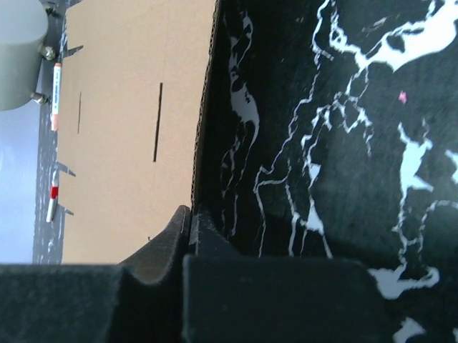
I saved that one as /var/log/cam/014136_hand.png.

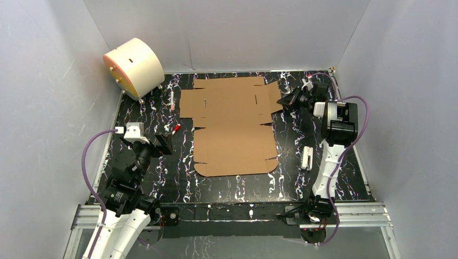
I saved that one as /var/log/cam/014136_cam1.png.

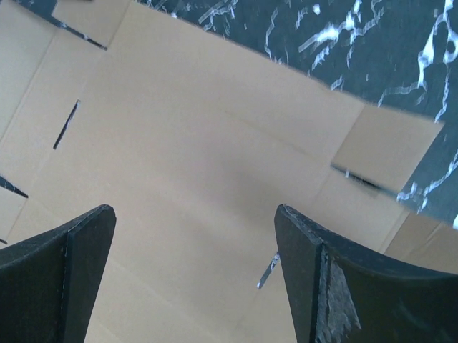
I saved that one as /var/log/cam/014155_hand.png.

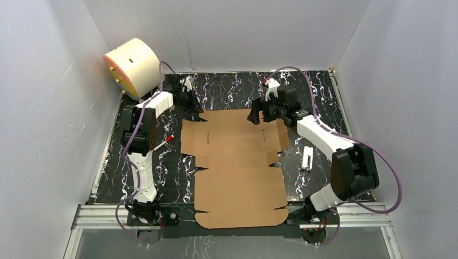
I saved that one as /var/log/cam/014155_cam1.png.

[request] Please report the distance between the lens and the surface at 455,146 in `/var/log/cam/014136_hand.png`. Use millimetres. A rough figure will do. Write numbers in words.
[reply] ninety-three millimetres
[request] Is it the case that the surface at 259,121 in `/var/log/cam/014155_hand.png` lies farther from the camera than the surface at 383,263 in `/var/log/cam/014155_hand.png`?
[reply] yes
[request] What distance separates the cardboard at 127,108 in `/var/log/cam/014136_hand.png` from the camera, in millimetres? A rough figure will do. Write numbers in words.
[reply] two hundred ninety-five millimetres
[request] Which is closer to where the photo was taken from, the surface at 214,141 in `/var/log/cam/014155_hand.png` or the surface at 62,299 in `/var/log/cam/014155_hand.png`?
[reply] the surface at 62,299 in `/var/log/cam/014155_hand.png`
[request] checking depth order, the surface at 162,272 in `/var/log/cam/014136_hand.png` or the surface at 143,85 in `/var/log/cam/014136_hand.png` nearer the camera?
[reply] the surface at 162,272 in `/var/log/cam/014136_hand.png`
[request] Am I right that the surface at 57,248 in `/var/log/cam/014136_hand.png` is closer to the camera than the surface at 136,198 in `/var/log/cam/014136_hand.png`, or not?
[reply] no
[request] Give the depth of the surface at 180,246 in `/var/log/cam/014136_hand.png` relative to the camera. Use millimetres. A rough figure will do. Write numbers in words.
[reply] ninety-three millimetres
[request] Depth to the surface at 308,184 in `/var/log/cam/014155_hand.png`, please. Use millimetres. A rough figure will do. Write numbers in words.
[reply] two hundred sixty-eight millimetres
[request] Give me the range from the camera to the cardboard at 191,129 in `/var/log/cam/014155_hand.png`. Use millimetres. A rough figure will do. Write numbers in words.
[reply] two hundred ninety-three millimetres
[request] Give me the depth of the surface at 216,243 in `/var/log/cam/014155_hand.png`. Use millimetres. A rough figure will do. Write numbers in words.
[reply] two hundred seventy-nine millimetres
